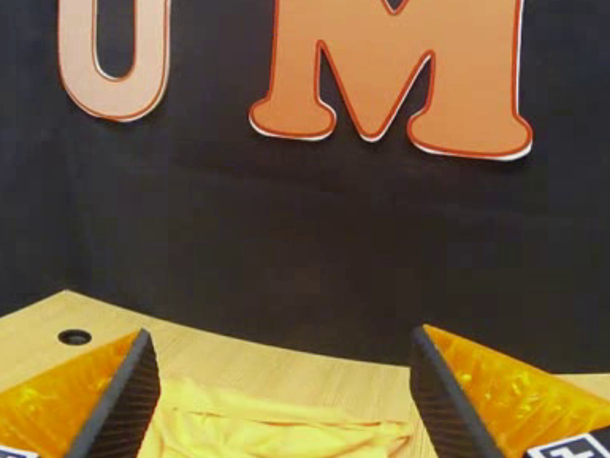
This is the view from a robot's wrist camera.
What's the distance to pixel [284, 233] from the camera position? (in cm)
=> 69.8 centimetres, roughly.
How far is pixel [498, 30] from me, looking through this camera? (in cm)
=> 49.9 centimetres, roughly.
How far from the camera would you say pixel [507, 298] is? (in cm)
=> 63.9 centimetres.
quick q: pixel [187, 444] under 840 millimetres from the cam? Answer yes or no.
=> Yes.
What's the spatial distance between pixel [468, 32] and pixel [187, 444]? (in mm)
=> That's roughly 599 millimetres.
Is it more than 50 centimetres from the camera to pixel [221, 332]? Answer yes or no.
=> Yes.
